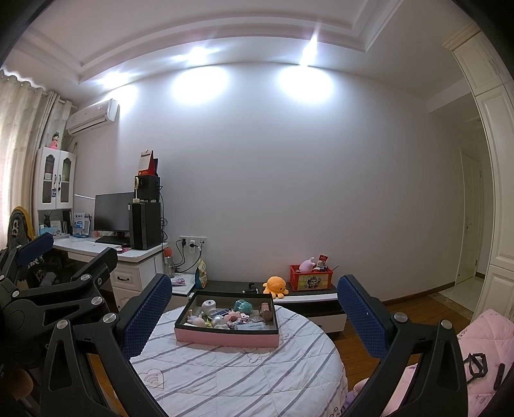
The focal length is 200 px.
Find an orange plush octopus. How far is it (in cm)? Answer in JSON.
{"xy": [276, 285], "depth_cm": 141.0}
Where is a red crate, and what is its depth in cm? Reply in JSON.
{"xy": [310, 277], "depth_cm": 148.9}
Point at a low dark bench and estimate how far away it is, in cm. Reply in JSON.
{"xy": [308, 297], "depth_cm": 137.8}
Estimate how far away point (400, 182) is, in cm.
165.1
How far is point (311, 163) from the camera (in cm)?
165.0
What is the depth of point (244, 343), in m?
0.448
